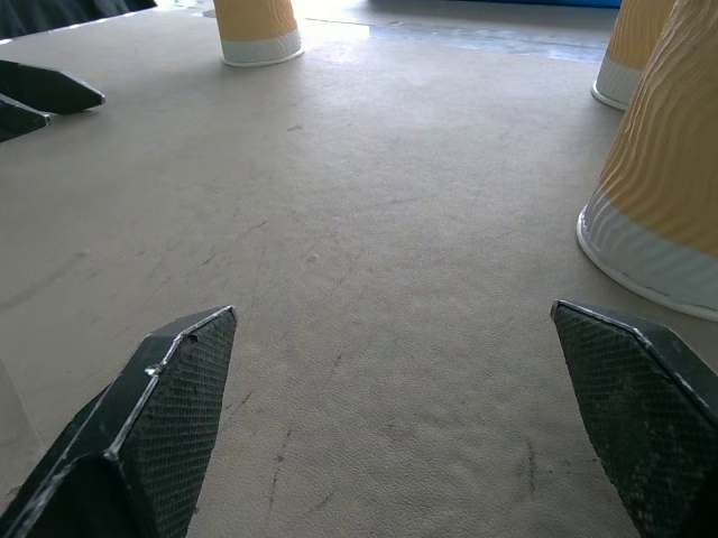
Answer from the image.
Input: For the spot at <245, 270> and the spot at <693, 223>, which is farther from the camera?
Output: The spot at <245, 270>.
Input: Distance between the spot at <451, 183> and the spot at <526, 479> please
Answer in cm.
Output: 13 centimeters.
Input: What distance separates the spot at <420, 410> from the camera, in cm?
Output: 11 centimeters.
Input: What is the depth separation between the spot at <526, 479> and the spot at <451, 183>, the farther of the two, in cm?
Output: 10 centimeters.
